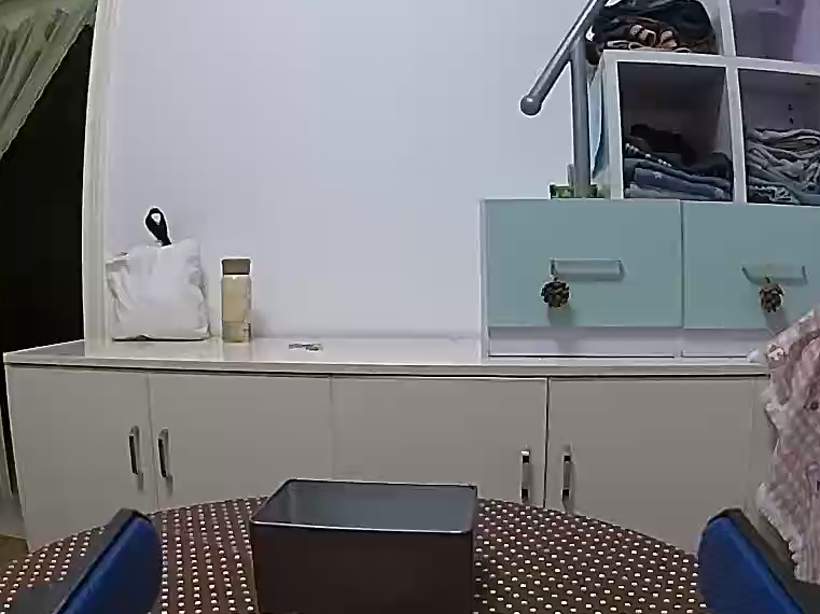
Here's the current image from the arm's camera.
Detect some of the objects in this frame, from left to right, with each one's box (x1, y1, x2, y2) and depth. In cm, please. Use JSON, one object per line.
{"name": "white cabinet", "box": [6, 365, 155, 548], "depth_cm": 123.2}
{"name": "white tote bag", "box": [106, 209, 209, 339], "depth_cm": 154.8}
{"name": "white cabinet", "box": [149, 372, 334, 506], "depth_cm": 118.9}
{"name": "beige bottle", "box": [221, 257, 252, 343], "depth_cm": 151.5}
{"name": "white cabinet", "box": [331, 376, 547, 503], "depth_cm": 112.1}
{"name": "white cabinet", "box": [544, 378, 769, 549], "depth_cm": 108.3}

